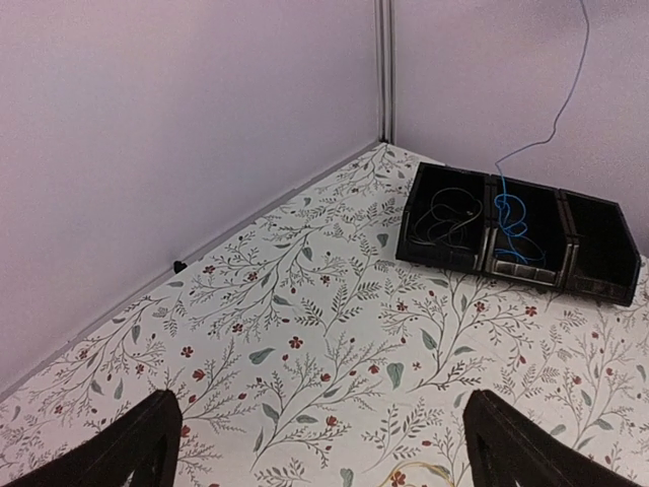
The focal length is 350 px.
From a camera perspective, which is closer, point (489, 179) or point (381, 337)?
point (381, 337)

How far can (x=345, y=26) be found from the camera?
0.584 metres

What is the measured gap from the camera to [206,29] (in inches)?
16.04

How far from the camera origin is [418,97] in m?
0.711

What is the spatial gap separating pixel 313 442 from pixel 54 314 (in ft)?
1.357

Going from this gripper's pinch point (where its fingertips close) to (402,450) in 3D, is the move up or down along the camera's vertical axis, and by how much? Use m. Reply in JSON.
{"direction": "down", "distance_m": 0.161}

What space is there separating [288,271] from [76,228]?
1.024 feet

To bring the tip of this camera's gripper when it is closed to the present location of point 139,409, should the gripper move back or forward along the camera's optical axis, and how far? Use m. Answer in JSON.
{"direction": "back", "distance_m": 0.017}

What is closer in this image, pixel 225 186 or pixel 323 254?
pixel 323 254

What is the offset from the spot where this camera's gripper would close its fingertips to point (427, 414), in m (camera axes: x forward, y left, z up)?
(0.229, -0.112, -0.134)

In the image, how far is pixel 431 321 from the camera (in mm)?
412

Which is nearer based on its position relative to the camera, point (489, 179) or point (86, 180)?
point (86, 180)

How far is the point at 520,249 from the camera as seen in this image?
476 millimetres

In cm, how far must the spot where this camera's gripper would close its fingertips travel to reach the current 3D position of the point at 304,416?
27.9

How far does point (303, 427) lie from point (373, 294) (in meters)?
0.198

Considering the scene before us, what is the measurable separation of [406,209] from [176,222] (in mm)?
349

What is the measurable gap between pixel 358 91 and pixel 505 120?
0.314 m

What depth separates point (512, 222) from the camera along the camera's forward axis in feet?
1.686

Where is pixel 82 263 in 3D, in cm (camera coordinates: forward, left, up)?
(41.7, 34.4, -3.5)

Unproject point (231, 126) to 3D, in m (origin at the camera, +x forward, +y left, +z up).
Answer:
(0.516, 0.142, 0.178)

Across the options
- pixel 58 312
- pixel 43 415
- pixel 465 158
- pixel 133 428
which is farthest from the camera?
pixel 465 158

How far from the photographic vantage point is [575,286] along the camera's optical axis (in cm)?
37.5

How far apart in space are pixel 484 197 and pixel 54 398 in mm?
680

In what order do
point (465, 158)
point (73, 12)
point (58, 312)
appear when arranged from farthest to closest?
1. point (465, 158)
2. point (58, 312)
3. point (73, 12)

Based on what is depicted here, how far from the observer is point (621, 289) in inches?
13.76

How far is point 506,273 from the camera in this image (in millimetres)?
415

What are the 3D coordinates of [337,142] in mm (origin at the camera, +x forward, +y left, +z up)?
(718, -34, 205)
